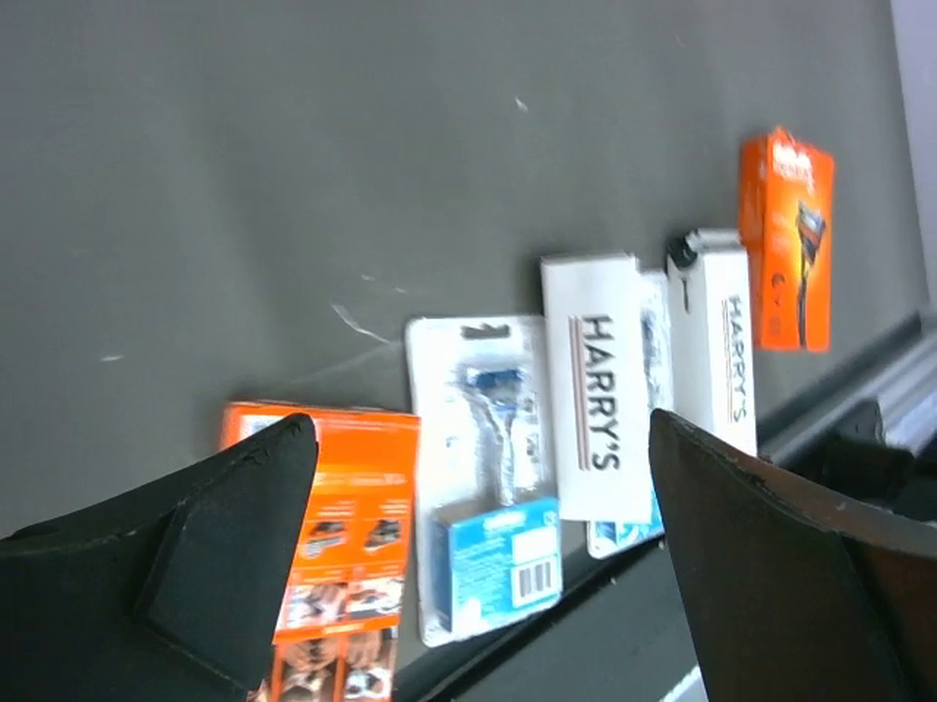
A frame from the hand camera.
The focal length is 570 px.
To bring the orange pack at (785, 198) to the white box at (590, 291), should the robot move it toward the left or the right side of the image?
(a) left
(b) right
a
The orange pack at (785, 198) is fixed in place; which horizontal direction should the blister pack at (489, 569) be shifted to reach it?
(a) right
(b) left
a
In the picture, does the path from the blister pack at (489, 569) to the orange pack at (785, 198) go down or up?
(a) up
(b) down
a
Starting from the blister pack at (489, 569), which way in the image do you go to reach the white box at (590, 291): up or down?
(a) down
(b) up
b
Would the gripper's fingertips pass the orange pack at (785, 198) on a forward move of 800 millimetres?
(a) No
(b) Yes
b
